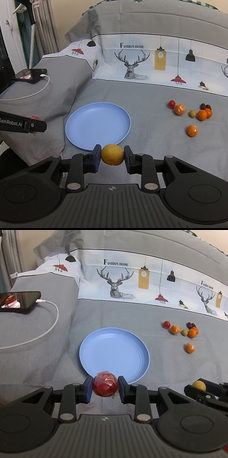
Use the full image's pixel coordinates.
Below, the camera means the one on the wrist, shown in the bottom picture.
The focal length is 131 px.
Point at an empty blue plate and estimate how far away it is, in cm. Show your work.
Position in the image: (115, 350)
Endpoints: (79, 347), (149, 360)
Size in the image = √((149 − 79)² + (360 − 347)²) = 71 px
Actual size ≈ 20.4 cm
Depth = focal length × actual size / size in the image = 131 × 20.4 / 71 = 37.6 cm
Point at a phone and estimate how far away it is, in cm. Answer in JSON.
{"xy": [13, 301], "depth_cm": 24.7}
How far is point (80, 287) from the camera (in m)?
0.595
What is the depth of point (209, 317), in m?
0.597
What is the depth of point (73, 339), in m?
0.412
